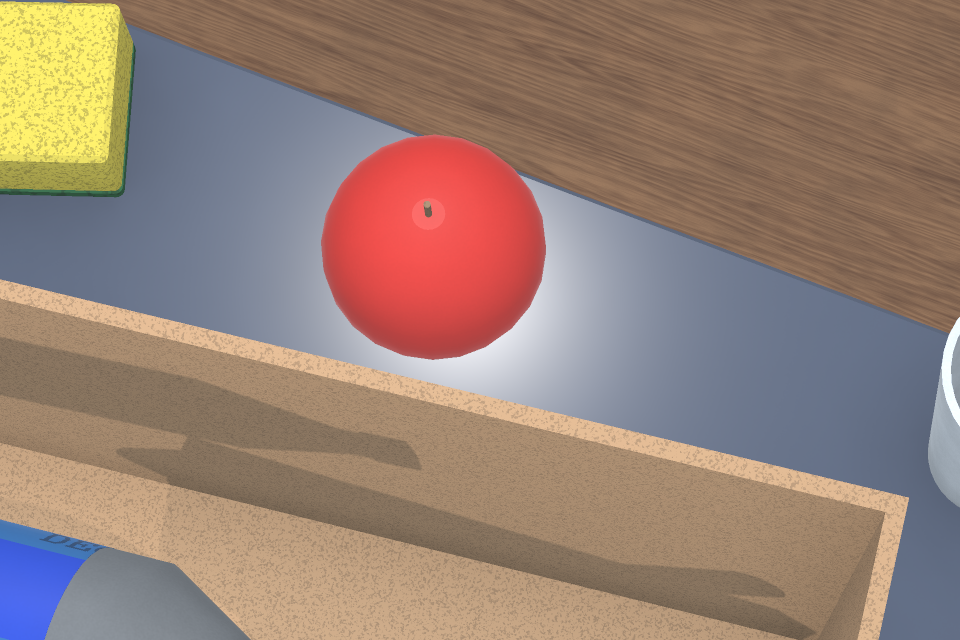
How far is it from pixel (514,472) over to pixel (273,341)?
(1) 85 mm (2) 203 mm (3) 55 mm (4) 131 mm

(2)

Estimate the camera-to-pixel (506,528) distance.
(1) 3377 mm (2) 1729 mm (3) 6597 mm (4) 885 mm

(4)

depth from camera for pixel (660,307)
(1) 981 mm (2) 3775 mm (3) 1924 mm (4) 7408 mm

(1)

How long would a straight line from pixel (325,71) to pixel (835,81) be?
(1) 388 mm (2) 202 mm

(1)

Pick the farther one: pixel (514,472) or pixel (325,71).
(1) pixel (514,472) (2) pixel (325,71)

(2)

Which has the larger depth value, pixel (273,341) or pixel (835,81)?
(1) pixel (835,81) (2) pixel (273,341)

(1)

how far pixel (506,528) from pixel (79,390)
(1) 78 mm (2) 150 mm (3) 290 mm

(2)

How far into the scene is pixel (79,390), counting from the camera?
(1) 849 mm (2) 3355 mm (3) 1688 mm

(1)

